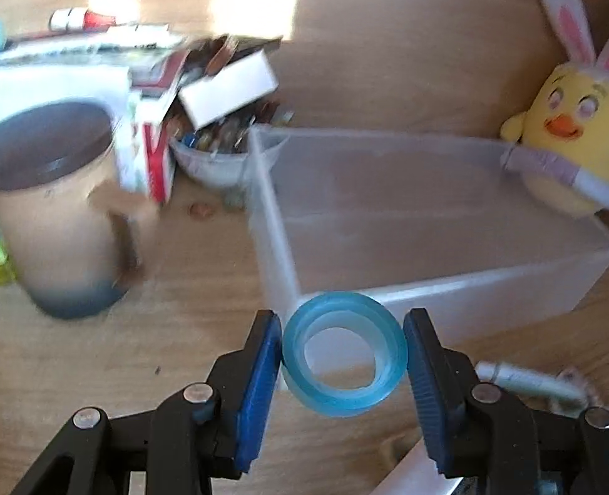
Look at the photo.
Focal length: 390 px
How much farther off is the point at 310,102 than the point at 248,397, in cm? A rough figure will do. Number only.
29
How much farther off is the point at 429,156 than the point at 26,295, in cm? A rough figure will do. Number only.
9
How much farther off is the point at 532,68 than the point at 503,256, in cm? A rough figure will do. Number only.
7
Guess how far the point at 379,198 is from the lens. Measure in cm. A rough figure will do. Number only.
33
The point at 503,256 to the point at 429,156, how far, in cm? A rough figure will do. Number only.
11
